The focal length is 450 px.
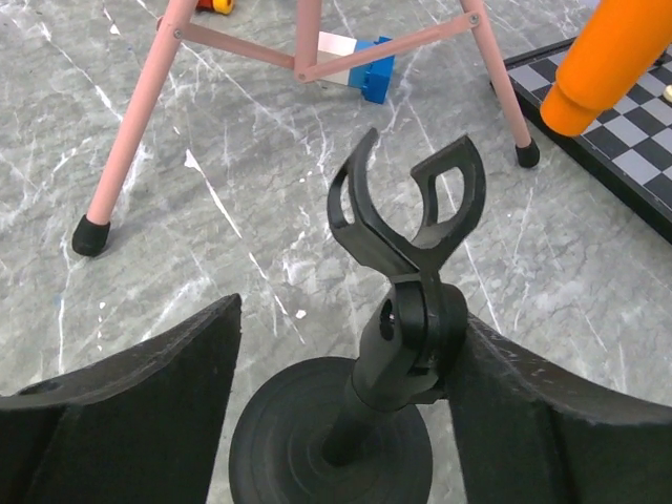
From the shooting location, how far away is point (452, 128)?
0.44 m

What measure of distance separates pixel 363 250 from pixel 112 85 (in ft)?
1.25

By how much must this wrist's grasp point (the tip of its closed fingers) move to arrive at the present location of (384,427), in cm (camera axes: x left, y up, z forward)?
(-2.7, -8.5, 11.4)

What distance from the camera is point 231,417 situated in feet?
0.89

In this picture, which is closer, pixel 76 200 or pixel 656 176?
pixel 76 200

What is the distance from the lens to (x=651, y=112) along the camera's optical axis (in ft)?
1.52

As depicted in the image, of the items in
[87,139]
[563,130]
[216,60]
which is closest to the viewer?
[563,130]

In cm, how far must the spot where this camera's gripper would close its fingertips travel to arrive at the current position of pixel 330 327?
16.3

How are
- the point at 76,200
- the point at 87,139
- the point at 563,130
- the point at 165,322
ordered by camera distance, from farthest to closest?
the point at 87,139 > the point at 76,200 > the point at 165,322 > the point at 563,130

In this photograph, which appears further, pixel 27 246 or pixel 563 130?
pixel 27 246

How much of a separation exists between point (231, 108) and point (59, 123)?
0.456ft

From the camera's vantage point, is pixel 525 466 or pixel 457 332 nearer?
pixel 525 466

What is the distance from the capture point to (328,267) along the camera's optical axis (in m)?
0.34

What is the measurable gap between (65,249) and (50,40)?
24.4 cm

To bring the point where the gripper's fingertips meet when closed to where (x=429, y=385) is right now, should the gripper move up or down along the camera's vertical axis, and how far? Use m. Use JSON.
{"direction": "down", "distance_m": 0.021}

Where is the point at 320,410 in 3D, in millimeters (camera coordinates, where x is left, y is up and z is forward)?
(9, -92, 265)

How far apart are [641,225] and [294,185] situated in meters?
0.32

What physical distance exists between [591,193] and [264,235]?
0.30 metres

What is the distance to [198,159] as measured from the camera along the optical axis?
0.38 metres

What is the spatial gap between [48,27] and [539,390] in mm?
540

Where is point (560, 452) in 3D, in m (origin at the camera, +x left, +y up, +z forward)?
(-0.030, -0.027, 0.058)

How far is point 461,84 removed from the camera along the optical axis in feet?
1.58

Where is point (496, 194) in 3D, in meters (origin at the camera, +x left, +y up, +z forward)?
(-0.143, 0.051, 0.396)

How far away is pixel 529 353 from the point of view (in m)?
0.10

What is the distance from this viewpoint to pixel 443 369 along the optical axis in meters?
0.13

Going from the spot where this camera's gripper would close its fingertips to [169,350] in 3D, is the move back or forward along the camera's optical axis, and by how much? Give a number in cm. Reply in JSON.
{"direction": "back", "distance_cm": 5.0}

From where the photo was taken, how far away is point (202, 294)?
1.022ft
